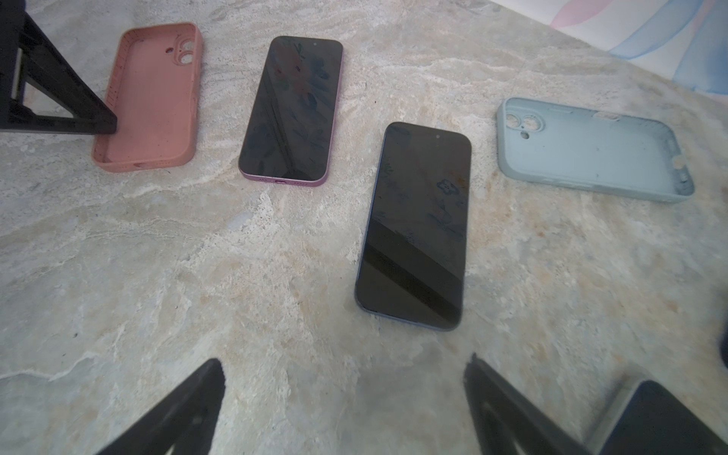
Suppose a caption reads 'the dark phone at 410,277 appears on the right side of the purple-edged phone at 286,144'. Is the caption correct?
yes
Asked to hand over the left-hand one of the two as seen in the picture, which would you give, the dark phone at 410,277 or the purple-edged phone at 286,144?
the purple-edged phone
